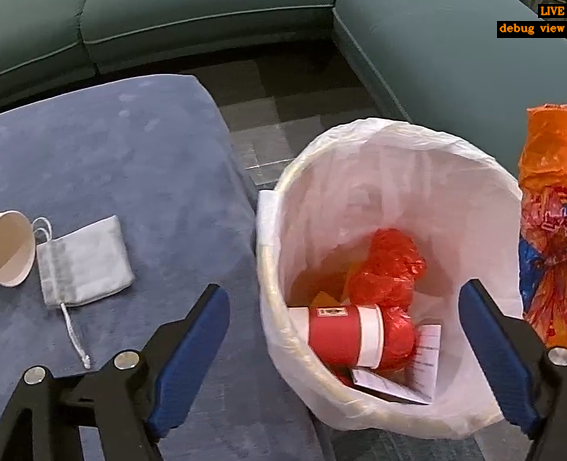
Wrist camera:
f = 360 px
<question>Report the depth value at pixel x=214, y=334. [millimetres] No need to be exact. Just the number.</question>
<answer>110</answer>
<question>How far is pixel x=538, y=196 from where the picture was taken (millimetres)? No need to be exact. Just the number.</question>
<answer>128</answer>
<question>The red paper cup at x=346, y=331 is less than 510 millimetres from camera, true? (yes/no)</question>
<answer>yes</answer>
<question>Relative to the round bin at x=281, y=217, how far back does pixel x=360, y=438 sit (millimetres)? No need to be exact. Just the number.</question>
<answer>384</answer>
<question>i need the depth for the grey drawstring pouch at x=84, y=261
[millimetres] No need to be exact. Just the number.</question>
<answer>300</answer>
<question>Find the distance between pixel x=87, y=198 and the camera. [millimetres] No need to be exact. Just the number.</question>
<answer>342</answer>
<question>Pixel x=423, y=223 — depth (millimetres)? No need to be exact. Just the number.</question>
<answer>374</answer>
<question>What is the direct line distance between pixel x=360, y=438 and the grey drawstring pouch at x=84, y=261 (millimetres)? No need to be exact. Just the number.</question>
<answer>597</answer>
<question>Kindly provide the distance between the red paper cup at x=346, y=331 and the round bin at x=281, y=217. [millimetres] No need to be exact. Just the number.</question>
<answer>138</answer>
